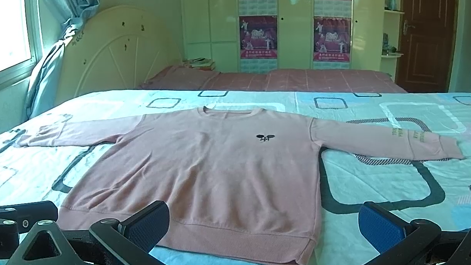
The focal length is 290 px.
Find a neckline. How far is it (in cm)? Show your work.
Position in the image: (203, 112)
Edge pixels: (196, 112), (256, 114)
Apparent size = √((256 − 196)² + (114 − 112)²) = 60 px
True size ≈ 18.4 cm
Depth = focal length × true size / apparent size = 290 × 18.4 / 60 = 88.9 cm
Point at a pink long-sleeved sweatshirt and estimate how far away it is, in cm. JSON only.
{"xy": [236, 178], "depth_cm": 54.4}
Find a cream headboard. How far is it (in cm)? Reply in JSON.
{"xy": [124, 44], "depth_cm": 171.8}
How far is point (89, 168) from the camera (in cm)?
55.8
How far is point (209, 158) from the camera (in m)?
0.617
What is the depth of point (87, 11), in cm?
118.7
